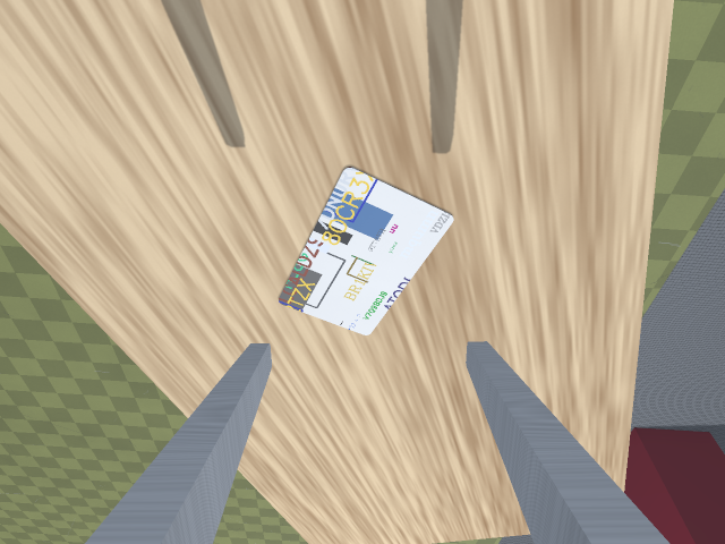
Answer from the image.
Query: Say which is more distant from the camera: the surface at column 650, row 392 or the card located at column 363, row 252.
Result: the surface at column 650, row 392
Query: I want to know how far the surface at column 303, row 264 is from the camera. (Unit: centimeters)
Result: around 20.9 centimeters
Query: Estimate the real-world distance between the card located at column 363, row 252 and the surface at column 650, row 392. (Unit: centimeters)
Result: around 189.1 centimeters
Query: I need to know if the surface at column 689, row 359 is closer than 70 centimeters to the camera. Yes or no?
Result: no
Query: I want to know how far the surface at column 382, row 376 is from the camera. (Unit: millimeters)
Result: around 260 millimeters
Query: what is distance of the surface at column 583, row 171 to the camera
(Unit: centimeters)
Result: around 17.6 centimeters
